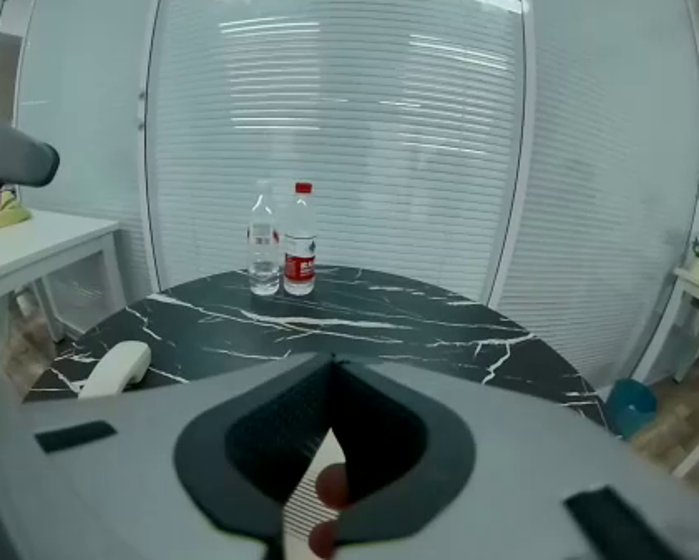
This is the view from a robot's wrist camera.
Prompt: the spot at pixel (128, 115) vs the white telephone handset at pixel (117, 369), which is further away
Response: the spot at pixel (128, 115)

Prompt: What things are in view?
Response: Two plastic bottles, a curved white object, a round dark table, white tables, a blue bin, window blinds and part of a gripper are in view.

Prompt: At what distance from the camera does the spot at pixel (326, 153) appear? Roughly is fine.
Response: 57 cm

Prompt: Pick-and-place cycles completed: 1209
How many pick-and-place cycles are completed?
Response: 1209 pick-and-place cycles have been completed.

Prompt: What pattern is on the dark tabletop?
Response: White marble-like veins

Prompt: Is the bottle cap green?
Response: No, the cap is red.

